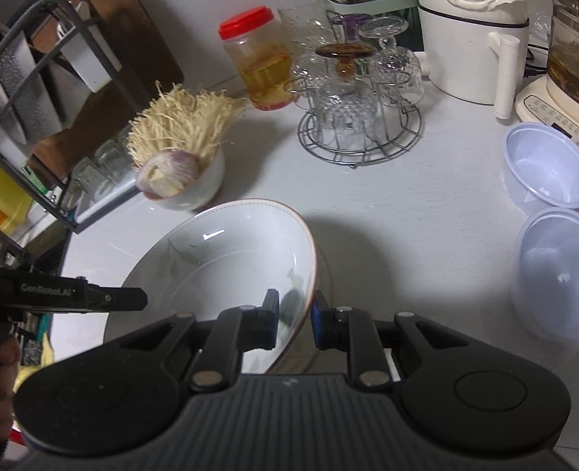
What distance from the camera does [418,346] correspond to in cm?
6.7

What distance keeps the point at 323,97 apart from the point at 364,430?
0.286 m

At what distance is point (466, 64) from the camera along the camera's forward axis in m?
0.272

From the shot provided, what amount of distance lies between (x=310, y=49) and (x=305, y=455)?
35.4 centimetres

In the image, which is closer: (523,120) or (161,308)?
(161,308)

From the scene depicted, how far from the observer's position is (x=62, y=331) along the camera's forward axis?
344mm

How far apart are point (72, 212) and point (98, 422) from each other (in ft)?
2.304

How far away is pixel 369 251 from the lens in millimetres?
262

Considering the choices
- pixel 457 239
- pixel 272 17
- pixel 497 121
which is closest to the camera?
pixel 457 239

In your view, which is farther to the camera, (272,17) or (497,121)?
(272,17)

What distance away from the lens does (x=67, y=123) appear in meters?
0.328

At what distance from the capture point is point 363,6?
0.313m

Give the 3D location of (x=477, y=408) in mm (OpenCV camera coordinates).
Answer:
(38, 35, 40)

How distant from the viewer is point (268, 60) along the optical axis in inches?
15.39

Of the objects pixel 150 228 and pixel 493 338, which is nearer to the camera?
pixel 493 338

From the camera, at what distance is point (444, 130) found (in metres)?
0.310

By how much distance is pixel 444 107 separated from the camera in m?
0.330

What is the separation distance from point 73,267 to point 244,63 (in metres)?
0.474

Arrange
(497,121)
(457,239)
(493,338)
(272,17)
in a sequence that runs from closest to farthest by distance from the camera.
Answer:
(493,338) < (457,239) < (497,121) < (272,17)

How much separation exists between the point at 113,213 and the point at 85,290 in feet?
1.213

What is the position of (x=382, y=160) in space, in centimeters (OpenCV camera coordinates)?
(10.9, -8.8, 31.4)

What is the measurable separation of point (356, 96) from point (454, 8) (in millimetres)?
191

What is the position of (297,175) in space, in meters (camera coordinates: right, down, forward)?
(0.010, -0.074, 0.345)
